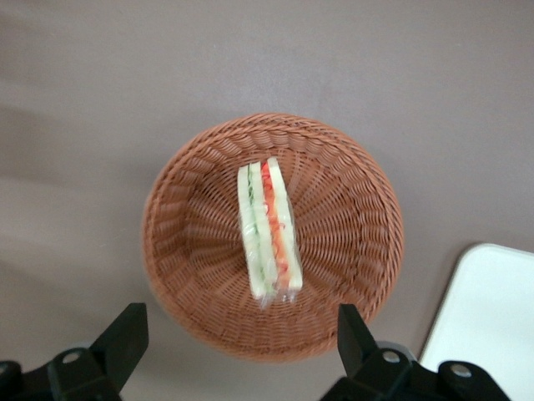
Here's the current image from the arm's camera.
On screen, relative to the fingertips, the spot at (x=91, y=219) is higher.
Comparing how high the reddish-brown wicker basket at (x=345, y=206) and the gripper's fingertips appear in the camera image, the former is higher.
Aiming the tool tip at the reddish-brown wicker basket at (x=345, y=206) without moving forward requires 10.6 cm to the right and 1.2 cm up.
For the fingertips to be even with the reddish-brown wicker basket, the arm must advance 23.3 cm.
